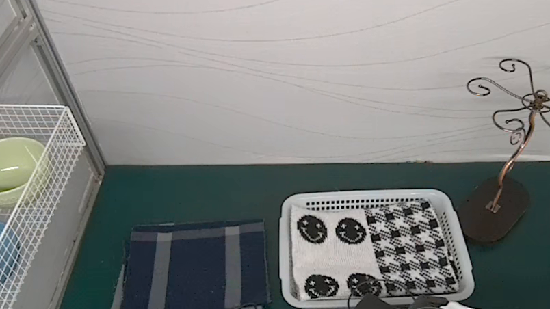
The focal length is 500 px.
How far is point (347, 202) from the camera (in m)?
1.05
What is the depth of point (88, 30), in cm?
97.8
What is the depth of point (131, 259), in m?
1.03
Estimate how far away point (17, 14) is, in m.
0.92
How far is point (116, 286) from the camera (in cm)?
100.1
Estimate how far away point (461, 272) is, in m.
0.93
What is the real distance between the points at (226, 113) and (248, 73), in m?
0.12
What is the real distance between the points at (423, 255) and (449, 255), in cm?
5.0
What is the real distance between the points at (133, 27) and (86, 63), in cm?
14.3
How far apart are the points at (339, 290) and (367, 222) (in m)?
0.19
